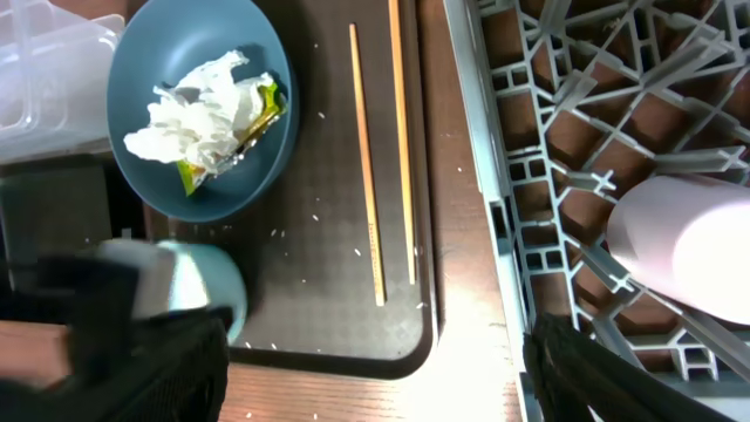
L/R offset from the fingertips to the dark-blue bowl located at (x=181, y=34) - left 177 mm
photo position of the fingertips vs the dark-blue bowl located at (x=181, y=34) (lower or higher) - lower
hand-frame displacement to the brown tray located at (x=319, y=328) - left 50 mm, down 180 mm, forward 207 mm
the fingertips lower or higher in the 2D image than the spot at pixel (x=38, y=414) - higher
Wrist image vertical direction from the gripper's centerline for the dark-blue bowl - up
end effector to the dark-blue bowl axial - 309 mm
